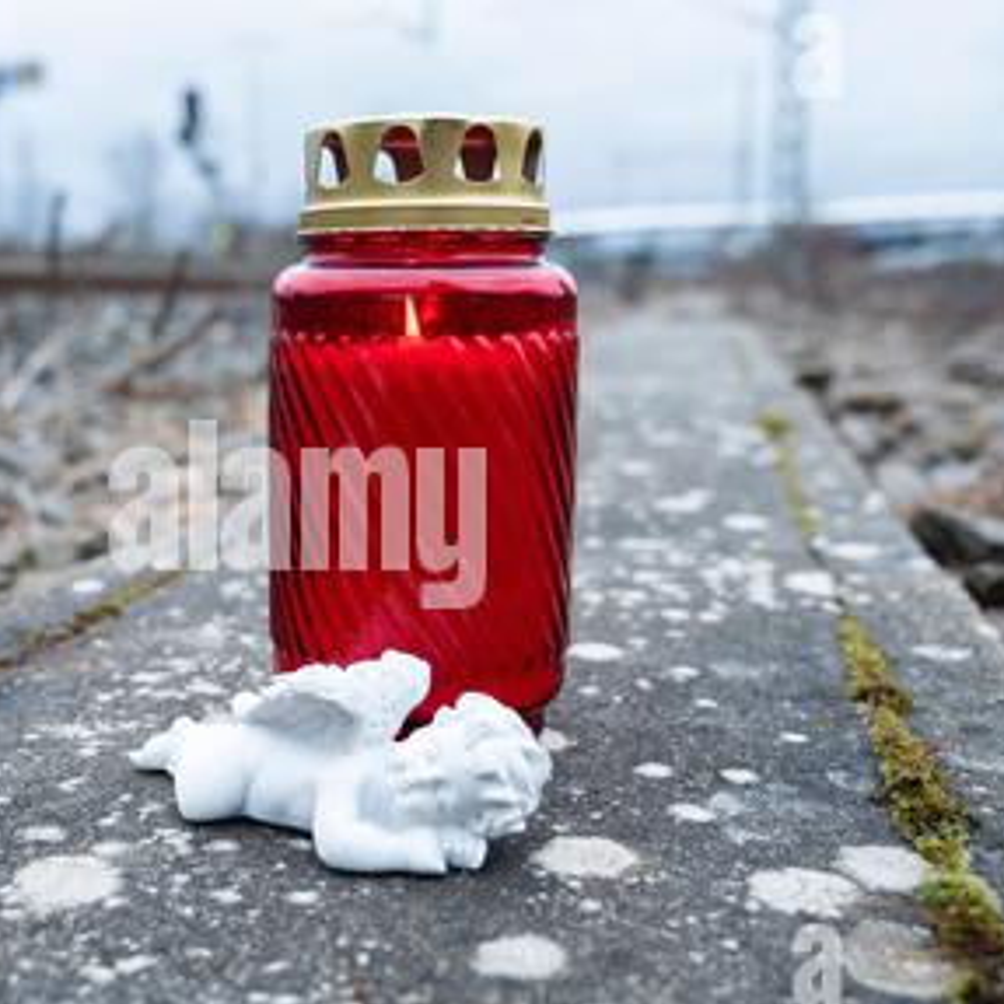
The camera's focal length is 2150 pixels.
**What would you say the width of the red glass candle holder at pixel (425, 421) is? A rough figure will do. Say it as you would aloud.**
Sixty-eight millimetres

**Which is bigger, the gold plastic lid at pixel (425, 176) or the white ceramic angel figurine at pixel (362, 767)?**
The white ceramic angel figurine

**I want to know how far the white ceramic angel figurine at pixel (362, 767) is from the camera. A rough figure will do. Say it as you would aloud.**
Four hundred forty-nine millimetres

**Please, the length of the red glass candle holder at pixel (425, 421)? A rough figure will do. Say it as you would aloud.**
One hundred thirty-two millimetres

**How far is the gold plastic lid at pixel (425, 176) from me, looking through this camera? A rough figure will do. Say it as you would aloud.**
Four hundred sixty-three millimetres

